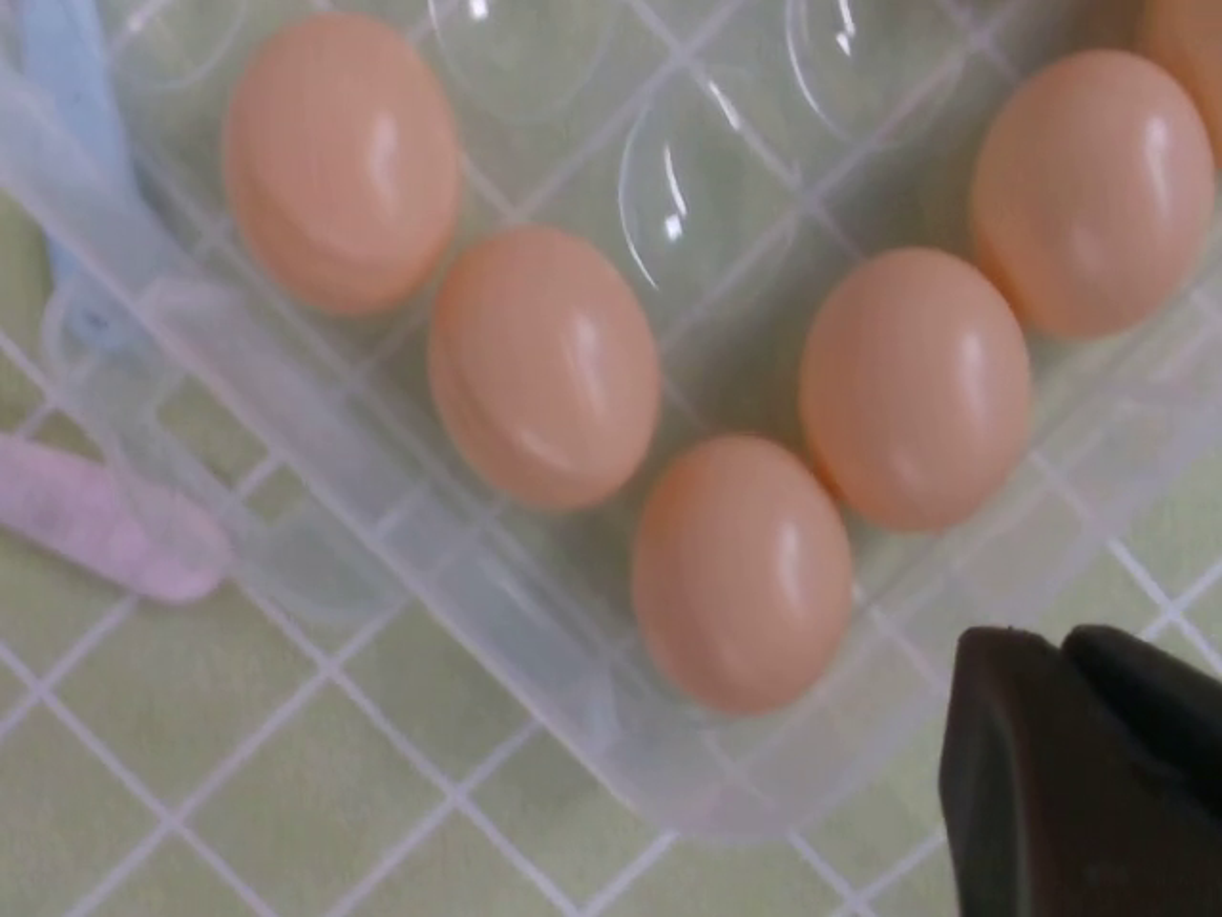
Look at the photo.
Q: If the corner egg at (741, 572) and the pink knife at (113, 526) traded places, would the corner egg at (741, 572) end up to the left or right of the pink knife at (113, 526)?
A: left
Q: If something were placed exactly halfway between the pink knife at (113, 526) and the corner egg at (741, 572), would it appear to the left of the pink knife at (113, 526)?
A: no
